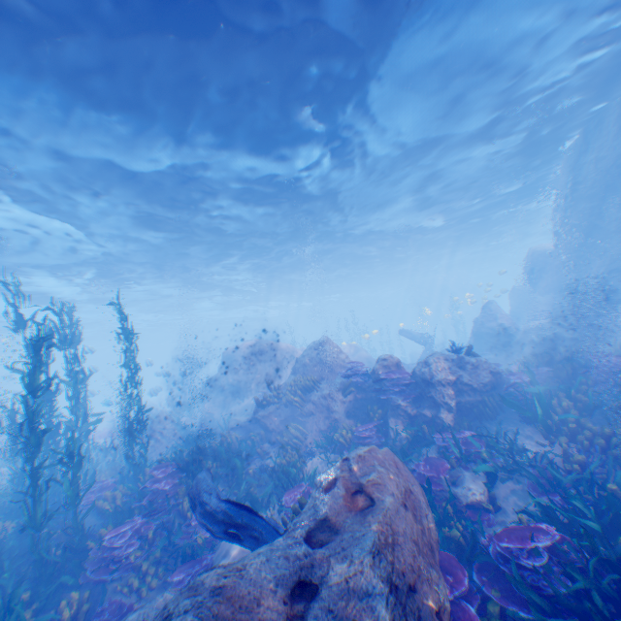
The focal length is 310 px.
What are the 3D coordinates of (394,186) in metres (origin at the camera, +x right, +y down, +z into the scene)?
(5.02, -7.40, 18.58)

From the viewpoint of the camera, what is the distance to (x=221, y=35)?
8.20m

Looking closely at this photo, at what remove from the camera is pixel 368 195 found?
1909cm

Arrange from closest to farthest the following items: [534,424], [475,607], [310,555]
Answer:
[310,555] < [475,607] < [534,424]

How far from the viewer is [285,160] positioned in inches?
555

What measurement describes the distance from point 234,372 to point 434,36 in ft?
67.1

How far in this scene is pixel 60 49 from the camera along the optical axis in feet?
25.7

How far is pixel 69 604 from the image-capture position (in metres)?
6.38

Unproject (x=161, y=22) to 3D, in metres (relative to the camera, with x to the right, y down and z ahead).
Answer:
(-3.67, -7.09, 7.66)

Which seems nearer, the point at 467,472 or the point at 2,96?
the point at 467,472

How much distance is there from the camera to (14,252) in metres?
18.1

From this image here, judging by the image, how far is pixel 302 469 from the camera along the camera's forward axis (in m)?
10.1

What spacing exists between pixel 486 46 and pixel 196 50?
29.7 ft

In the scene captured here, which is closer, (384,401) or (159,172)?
(384,401)

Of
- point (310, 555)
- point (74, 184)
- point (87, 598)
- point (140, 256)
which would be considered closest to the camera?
point (310, 555)

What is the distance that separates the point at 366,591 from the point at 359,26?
40.0 ft

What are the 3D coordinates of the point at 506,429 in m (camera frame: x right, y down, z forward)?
(5.57, 3.39, 8.85)

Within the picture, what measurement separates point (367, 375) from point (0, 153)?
1514cm

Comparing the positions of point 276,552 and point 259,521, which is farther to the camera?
point 259,521

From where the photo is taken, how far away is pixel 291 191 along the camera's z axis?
1694 centimetres

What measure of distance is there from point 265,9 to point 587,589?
42.9ft

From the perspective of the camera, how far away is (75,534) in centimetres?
784

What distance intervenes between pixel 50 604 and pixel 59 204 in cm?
1475
